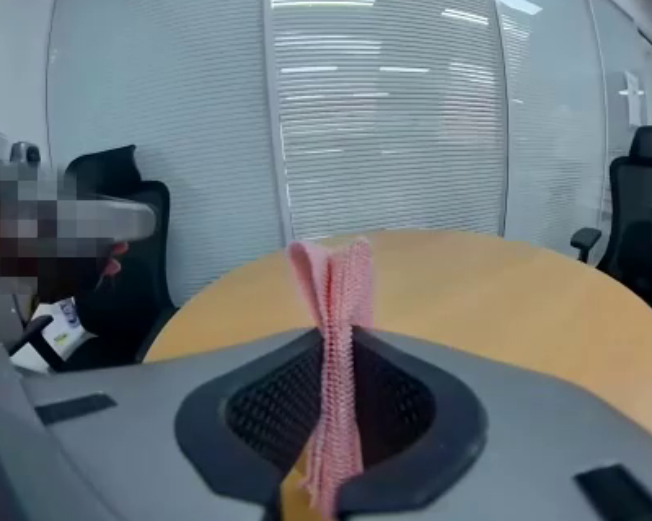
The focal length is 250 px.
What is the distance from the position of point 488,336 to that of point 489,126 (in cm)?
108.1

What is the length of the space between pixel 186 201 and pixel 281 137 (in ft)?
1.580

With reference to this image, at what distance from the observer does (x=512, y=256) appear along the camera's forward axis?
0.604 m

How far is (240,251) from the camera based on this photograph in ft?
3.492

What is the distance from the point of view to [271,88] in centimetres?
79.7

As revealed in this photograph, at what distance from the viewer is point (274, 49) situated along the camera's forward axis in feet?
2.405

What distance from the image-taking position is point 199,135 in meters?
0.855

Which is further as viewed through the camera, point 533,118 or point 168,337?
point 533,118

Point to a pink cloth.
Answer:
[334, 288]

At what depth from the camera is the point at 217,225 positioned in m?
1.010

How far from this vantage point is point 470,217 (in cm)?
110.1

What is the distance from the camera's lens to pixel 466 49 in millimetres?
766

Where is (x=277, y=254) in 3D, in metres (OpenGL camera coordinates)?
(-0.159, 0.017, -0.818)

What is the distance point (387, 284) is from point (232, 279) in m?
0.413

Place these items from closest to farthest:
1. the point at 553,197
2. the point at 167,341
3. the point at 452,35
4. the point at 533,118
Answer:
the point at 167,341, the point at 452,35, the point at 533,118, the point at 553,197

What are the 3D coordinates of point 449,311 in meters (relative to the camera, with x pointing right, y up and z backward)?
(0.233, -0.105, -0.447)

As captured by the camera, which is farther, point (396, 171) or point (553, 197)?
point (553, 197)

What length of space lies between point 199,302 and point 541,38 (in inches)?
80.21
